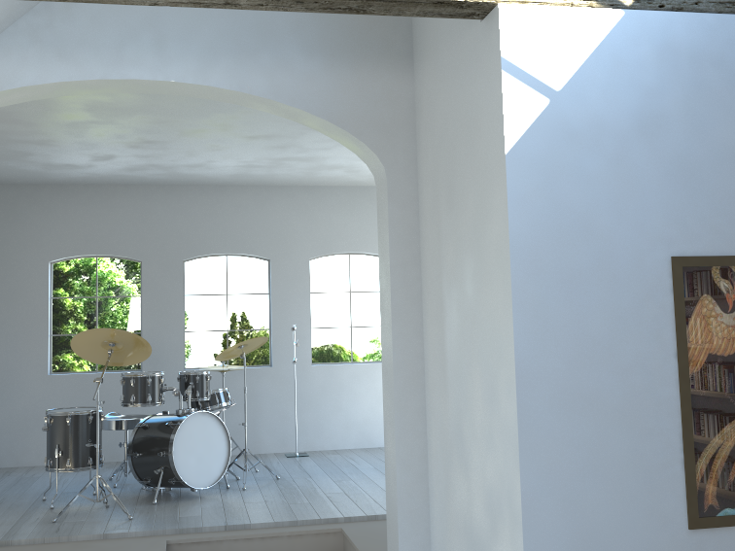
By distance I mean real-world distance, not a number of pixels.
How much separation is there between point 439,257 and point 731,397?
56.6 inches

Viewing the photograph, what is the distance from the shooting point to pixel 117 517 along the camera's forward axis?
249 inches

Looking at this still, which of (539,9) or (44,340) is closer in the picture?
(539,9)

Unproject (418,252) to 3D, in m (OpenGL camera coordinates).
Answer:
(0.27, 0.12, -4.53)

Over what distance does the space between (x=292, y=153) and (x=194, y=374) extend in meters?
2.17

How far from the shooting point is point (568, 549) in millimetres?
3257

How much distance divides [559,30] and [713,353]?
141cm

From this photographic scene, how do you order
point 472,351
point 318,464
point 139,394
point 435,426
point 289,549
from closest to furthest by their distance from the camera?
1. point 472,351
2. point 435,426
3. point 289,549
4. point 139,394
5. point 318,464

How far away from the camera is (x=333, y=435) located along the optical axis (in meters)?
9.56

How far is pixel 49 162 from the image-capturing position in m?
7.95

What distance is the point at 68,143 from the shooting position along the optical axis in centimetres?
716

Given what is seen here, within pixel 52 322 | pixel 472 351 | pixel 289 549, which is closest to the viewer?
pixel 472 351

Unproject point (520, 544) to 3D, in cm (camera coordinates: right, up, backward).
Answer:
(57, -100, -325)

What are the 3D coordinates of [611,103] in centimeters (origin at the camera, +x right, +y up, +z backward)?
(97, 68, -341)

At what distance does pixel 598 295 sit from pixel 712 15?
50.3 inches

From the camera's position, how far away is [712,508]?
3.38 metres

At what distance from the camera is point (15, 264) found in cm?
899

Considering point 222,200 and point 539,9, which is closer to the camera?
point 539,9

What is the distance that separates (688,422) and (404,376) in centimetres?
152

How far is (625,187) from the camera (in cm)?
340

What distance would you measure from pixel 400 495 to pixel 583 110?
216cm

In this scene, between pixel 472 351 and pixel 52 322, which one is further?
pixel 52 322

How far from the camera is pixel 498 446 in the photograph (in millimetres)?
3455
